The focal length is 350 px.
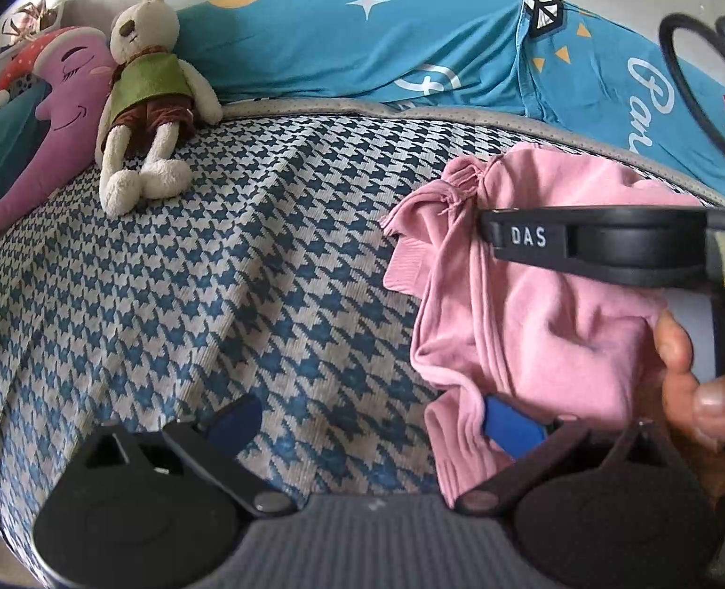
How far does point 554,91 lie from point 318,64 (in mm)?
281

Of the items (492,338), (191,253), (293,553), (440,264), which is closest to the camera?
(293,553)

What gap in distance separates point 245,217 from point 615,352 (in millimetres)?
245

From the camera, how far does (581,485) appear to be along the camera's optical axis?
5.5cm

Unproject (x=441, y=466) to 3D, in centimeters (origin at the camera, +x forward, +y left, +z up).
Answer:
(13.7, -3.4, -7.4)

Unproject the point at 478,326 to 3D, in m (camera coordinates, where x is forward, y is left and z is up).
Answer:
(0.158, -0.053, -0.015)

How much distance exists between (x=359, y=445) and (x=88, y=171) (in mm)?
479

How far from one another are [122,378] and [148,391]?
0.082 ft

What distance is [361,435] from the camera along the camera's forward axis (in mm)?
157

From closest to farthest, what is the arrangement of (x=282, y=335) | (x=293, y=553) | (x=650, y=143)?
(x=293, y=553) → (x=282, y=335) → (x=650, y=143)

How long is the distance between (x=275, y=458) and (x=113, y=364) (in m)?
0.128

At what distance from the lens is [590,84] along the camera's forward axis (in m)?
0.295

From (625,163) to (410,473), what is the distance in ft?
1.348

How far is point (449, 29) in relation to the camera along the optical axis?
0.307m

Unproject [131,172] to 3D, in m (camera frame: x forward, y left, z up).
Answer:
(0.260, 0.212, 0.115)

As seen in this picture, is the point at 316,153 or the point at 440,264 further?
the point at 316,153

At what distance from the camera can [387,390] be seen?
0.564 ft

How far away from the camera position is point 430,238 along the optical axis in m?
0.194

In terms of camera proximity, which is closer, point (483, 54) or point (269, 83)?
point (483, 54)

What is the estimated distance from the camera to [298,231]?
0.248 metres

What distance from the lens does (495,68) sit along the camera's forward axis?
320 mm

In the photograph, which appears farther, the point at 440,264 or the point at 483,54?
the point at 483,54

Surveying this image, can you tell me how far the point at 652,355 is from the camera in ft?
0.405
